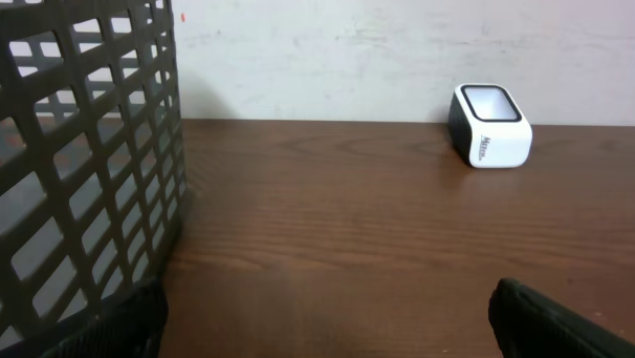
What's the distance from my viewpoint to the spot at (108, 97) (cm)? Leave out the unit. 18.4
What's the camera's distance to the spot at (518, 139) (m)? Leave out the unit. 0.455
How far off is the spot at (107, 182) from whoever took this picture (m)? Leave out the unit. 0.190
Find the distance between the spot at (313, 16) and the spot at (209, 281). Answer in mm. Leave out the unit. 420
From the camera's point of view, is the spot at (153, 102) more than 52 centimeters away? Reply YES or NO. NO.
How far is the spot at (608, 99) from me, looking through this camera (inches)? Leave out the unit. 23.2
